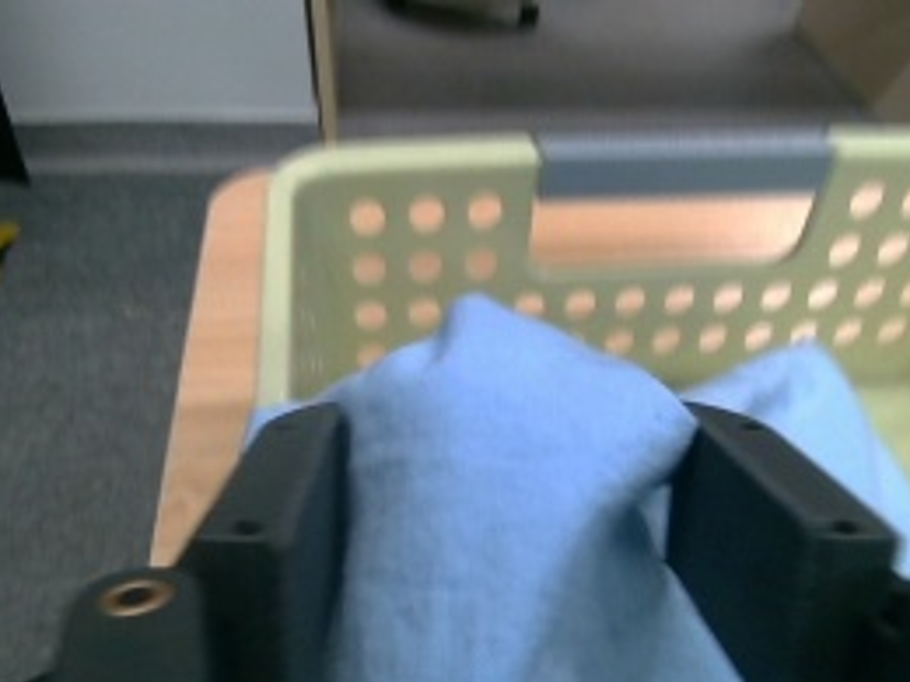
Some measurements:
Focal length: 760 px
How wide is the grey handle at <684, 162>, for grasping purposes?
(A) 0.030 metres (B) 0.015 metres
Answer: B
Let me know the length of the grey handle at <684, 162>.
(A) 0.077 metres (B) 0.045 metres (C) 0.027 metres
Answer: A
